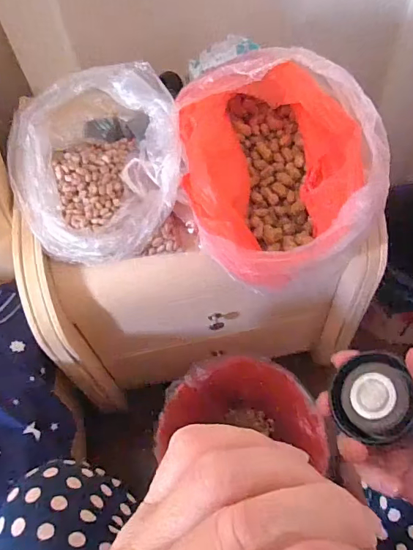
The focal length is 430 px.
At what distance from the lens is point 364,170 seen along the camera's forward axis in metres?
0.455

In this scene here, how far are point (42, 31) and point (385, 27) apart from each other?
59.4 centimetres

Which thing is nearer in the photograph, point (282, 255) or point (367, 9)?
point (282, 255)

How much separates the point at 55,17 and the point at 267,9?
341 mm

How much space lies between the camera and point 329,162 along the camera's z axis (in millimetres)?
497

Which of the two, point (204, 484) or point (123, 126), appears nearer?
point (204, 484)

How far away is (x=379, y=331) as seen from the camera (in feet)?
2.952

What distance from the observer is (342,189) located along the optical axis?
0.483 metres

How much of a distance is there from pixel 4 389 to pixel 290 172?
467mm

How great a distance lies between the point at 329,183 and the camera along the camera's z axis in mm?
498

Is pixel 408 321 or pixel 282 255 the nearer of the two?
pixel 282 255

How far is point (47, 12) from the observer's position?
2.127 feet

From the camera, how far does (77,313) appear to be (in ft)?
1.932

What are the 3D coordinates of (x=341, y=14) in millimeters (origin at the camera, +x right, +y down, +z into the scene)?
(235, -454, 749)

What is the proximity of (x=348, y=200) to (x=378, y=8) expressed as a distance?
50.5cm

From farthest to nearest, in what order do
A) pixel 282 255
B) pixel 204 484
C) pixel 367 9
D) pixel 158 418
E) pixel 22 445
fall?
pixel 367 9 > pixel 158 418 > pixel 22 445 > pixel 282 255 > pixel 204 484

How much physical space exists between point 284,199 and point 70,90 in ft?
0.957

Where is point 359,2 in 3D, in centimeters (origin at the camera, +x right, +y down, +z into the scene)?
(26.2, -46.8, 74.0)

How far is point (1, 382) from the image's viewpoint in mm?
563

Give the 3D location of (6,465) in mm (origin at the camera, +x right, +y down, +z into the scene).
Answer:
(-240, 229, 517)

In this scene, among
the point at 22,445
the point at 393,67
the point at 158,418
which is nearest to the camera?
the point at 22,445

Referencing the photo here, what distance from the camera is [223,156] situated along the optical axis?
1.627ft

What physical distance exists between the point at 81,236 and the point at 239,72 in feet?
0.867
